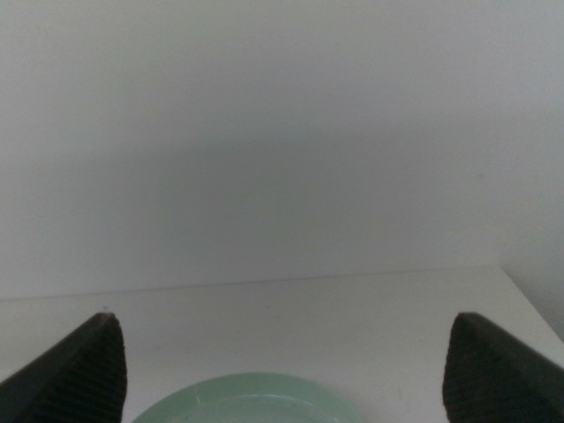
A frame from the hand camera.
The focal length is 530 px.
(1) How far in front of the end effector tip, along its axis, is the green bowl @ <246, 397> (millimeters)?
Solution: In the pointing direction, the distance still to close between the jaws and the green bowl @ <246, 397> is 262 mm.
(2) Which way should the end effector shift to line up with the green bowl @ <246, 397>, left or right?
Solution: To line up with the green bowl @ <246, 397>, the gripper must shift left.
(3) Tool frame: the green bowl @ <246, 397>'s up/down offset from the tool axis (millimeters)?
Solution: In the eye-in-hand camera, the up/down gap between the gripper's aim and the green bowl @ <246, 397> is 224 mm down.
